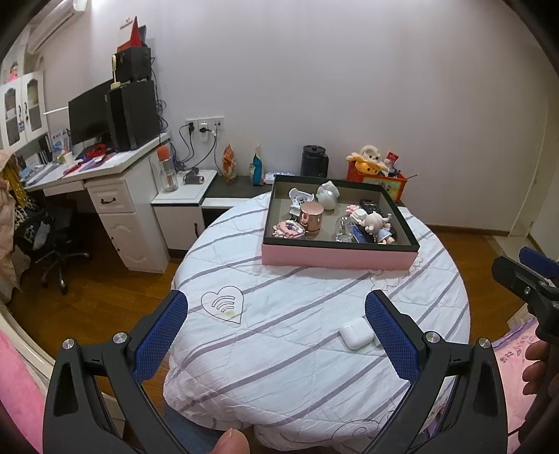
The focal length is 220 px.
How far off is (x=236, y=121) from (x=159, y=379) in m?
1.439

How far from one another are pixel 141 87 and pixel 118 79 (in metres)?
0.152

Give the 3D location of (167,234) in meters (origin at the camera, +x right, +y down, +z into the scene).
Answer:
(-0.655, 0.032, 1.204)

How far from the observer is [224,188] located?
120.9 centimetres

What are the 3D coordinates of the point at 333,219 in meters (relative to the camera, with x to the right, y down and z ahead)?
(0.133, -0.023, 0.469)

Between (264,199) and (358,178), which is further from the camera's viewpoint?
(358,178)

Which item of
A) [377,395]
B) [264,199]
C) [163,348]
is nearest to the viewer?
[163,348]

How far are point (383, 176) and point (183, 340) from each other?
1.214m

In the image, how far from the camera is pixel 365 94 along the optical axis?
1.004 metres

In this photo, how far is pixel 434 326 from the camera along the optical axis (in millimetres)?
251

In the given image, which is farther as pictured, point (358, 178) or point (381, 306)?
point (358, 178)

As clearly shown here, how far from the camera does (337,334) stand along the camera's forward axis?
26.5 cm

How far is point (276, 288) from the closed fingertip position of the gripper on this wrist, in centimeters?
20.6

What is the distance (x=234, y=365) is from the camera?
0.229 m

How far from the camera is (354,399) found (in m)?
0.187

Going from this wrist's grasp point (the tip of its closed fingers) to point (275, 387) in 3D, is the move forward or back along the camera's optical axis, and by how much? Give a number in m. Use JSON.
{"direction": "forward", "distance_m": 0.077}

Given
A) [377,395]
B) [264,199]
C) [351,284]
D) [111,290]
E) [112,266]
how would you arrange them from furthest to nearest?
[112,266]
[111,290]
[264,199]
[351,284]
[377,395]

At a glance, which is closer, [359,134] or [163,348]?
[163,348]

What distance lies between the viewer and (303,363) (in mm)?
233

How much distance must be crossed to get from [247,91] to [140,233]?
0.986 m

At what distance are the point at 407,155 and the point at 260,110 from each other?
1.017m

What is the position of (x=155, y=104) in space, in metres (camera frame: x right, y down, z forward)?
(-0.706, -0.739, 0.978)

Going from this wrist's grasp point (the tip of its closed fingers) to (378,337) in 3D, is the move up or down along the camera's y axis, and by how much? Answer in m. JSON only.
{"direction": "down", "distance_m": 0.018}

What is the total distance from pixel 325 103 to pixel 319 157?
13.47 inches

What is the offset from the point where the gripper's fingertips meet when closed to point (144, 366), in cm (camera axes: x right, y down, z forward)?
(-4.9, 1.7, -7.2)

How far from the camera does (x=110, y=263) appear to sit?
4.077 feet

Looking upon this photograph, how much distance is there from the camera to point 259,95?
3.449 feet
